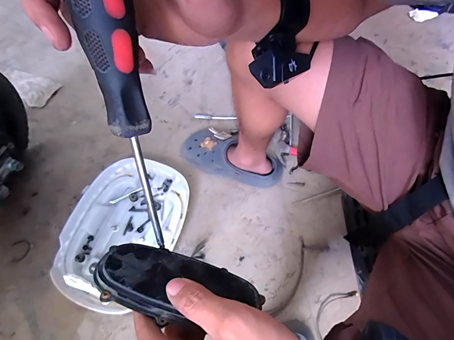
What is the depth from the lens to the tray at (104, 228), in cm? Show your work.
Opposite edges: (162, 163), (79, 305)
True size across the view ≈ 40.7 cm
Apparent size = √((162 − 79)² + (305 − 163)²) = 164 px
Focal length ≈ 280 px
Depth = focal length × true size / apparent size = 280 × 40.7 / 164 = 69.5 cm
